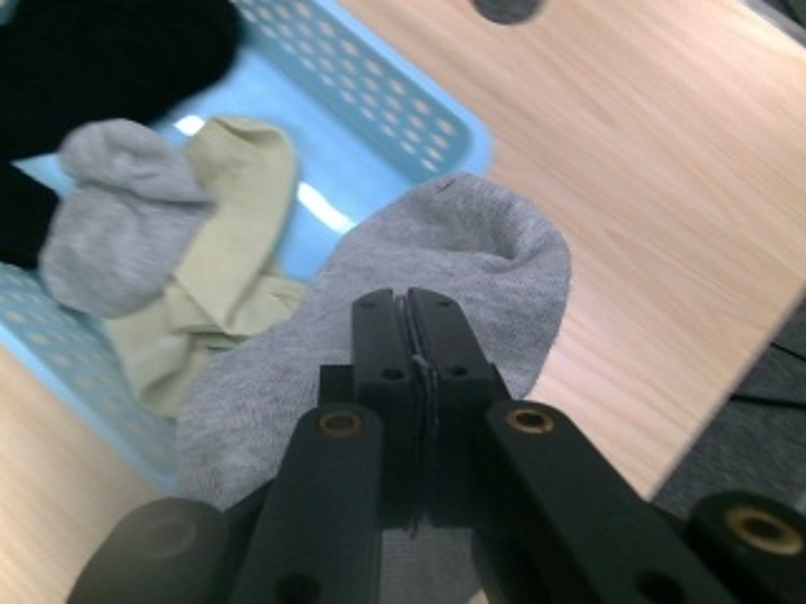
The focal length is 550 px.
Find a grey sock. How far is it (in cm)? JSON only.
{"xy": [132, 212], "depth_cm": 30.8}
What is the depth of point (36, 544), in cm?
30.4
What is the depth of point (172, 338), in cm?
29.3
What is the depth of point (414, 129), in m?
0.282
